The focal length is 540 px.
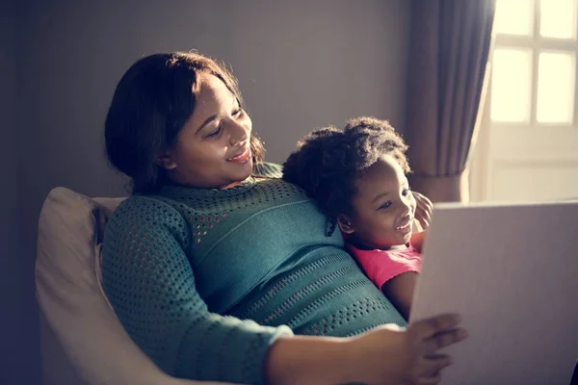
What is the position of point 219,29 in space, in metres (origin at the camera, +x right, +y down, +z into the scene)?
(-0.26, -0.60, 1.98)

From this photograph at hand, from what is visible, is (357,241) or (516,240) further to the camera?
(357,241)

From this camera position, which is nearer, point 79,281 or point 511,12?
point 79,281

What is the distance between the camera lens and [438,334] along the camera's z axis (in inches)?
29.9

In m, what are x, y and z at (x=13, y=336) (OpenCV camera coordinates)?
(-0.87, 0.45, 1.70)

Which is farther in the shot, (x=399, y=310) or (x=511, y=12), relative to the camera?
(x=511, y=12)

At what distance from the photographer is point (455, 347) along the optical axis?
2.55 ft

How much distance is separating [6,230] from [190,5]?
0.97 metres

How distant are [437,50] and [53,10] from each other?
1432mm

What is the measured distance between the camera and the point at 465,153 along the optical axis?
2.21 m

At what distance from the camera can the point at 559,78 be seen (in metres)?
2.85

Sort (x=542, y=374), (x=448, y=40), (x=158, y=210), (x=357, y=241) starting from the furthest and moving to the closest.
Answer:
(x=448, y=40) > (x=357, y=241) > (x=158, y=210) > (x=542, y=374)

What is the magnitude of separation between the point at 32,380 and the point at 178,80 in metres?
1.19

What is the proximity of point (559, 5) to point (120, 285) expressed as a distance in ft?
8.94

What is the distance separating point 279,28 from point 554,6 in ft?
5.16

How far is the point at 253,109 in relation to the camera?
6.88ft

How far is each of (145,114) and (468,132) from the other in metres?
1.45

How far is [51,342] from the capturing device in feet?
3.94

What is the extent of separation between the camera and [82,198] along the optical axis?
1.27 metres

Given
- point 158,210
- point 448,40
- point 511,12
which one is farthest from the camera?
point 511,12

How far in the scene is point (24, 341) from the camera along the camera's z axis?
174 cm

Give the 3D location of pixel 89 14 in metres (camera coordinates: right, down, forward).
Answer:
(-0.64, -0.57, 1.74)

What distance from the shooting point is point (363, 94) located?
2318 millimetres
